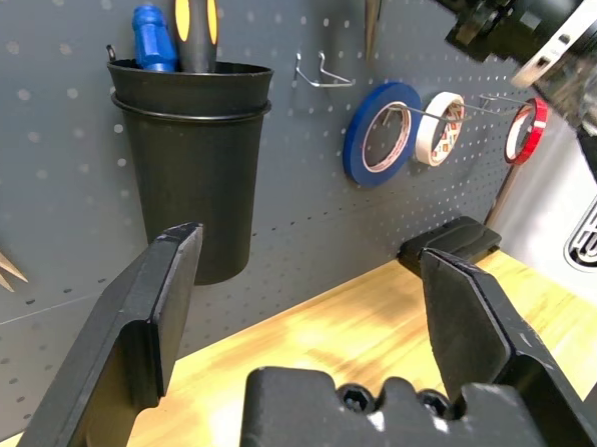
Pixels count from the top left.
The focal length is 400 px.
Tell me how far into the scene point column 552, row 193 sits, measured from the camera.
35.7 in
Tell me how far into the scene point column 526, row 219 sits, measured from the camera.
38.4 in
Tell me how far into the scene point column 156, row 365 sits, measured from the camera.
3.2 in
Tell me how far into the scene point column 237, row 298 sits, measured from the camera.
16.1 in
Tell me how far into the scene point column 349, row 87 sits, measured from the camera.
15.0 in
Tell me how far into the scene point column 474, row 335 sits, measured from the camera.
3.7 in
